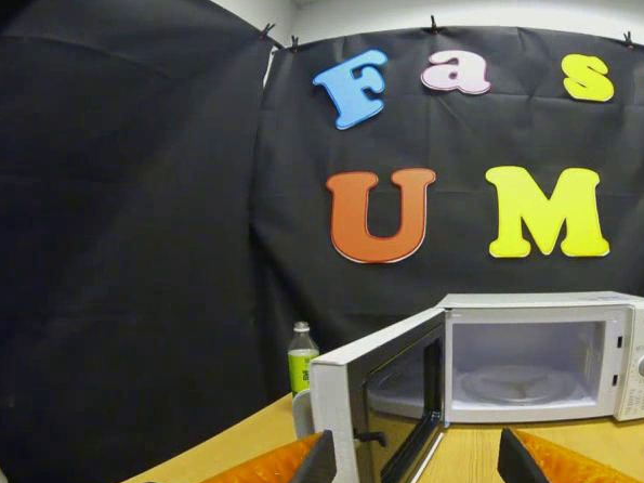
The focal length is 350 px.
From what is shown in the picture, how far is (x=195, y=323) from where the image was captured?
859mm

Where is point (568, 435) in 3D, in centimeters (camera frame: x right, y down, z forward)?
(36.6, 34.7, 35.4)

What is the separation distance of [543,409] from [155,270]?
2.995 feet

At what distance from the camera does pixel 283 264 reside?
100.6cm

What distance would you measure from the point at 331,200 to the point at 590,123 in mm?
842

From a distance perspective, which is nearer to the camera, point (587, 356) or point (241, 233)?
point (587, 356)

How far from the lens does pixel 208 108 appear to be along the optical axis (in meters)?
0.954

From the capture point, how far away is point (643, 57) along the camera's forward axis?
0.696m

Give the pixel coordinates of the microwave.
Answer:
[549, 359]

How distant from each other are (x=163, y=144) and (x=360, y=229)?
625 millimetres

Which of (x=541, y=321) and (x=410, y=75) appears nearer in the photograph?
(x=541, y=321)

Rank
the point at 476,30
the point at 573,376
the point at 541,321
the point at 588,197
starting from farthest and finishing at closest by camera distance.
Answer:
the point at 476,30 → the point at 588,197 → the point at 573,376 → the point at 541,321

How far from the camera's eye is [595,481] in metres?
0.057

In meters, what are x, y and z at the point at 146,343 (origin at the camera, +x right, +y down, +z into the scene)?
(-0.457, 0.258, 0.754)

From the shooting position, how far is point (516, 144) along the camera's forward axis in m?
0.848

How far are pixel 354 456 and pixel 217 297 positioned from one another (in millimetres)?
774

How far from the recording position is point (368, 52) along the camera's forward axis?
1.078 m

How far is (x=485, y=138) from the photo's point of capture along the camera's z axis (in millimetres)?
885
